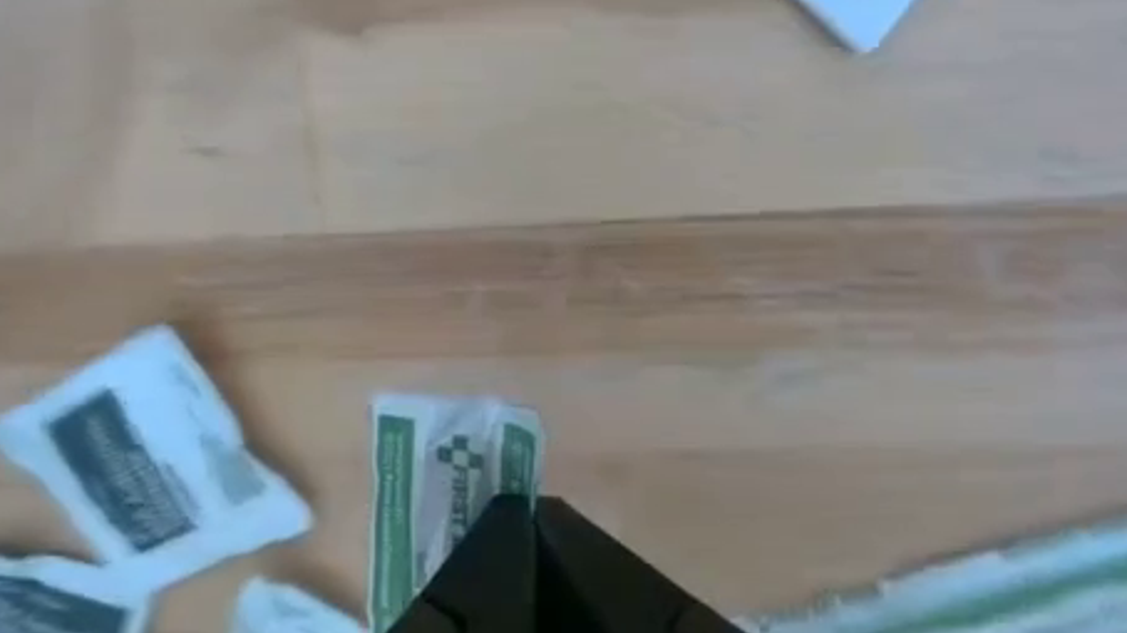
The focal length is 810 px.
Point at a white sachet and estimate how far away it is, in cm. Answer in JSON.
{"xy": [125, 438], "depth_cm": 17.0}
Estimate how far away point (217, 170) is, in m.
0.153
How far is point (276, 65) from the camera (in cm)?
14.5
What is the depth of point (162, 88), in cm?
14.9
